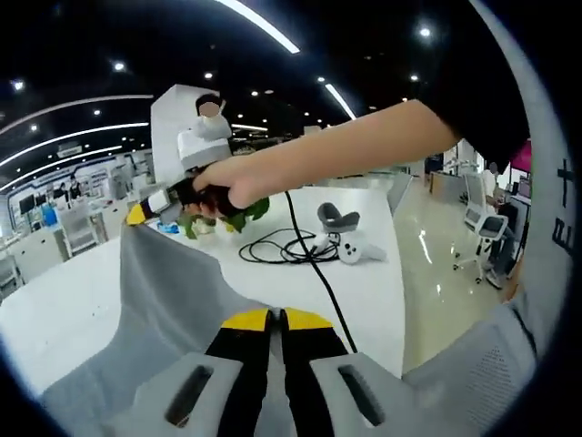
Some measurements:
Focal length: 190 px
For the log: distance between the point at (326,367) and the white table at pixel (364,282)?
0.40 meters
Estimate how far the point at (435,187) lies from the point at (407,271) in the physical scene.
4.07 meters
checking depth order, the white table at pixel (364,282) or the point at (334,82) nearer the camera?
the white table at pixel (364,282)
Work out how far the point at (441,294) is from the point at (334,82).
4.48 meters
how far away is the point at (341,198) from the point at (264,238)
0.74 meters
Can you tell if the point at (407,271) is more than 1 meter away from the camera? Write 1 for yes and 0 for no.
1
